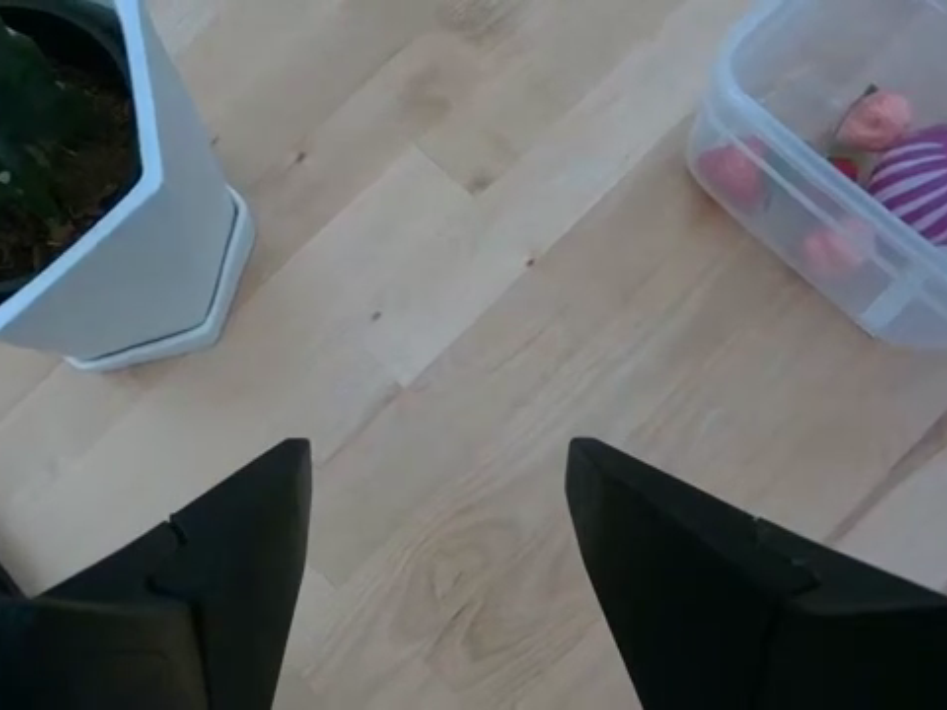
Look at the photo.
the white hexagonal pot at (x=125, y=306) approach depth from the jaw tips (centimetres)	15.1
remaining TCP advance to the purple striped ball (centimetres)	19.6
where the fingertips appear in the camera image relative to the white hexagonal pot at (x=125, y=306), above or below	below
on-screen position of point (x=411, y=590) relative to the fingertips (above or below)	below
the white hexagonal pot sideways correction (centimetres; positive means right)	-11.6
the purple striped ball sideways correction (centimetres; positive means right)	23.5
